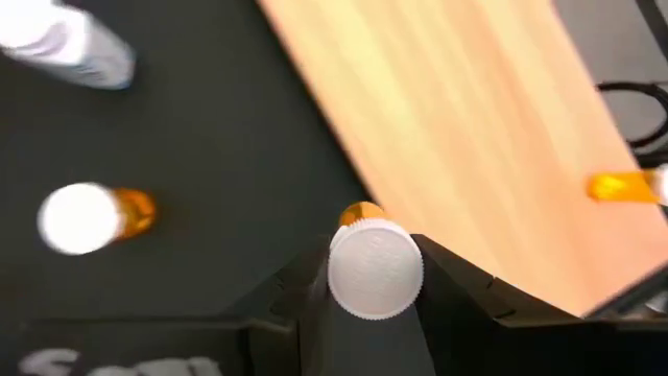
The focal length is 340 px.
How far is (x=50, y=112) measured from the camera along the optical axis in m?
0.277

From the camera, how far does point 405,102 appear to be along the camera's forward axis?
25.2 cm

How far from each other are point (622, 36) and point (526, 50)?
1.311 meters

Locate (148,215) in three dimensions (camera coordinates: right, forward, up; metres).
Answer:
(-0.151, 0.272, -0.021)

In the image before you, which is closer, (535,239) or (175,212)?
(535,239)

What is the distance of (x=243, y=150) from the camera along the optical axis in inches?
11.34

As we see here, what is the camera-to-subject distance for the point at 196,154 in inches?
11.23

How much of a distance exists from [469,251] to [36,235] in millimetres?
349

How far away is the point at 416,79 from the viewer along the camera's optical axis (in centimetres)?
25.2

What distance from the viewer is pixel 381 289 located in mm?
91

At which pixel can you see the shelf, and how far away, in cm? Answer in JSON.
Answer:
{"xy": [471, 136], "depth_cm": 25.6}

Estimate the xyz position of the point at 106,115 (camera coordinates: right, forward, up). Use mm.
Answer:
(-191, 280, 62)

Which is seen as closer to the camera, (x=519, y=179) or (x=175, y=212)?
(x=519, y=179)

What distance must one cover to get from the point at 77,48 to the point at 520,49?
312 millimetres

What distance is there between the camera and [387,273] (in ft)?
0.298

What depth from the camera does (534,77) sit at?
0.850 ft

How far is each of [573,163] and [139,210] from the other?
0.339 metres
